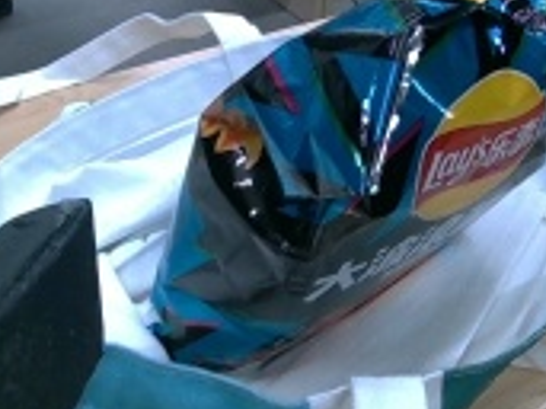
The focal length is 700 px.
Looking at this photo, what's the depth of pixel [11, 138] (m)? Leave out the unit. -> 0.461
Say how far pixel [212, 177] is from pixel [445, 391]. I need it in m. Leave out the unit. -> 0.106
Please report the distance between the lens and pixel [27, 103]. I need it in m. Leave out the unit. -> 0.493
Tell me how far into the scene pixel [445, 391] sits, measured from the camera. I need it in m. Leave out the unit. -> 0.224
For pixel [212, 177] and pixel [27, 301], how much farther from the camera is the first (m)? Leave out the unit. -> 0.165
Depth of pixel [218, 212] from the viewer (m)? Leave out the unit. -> 0.241
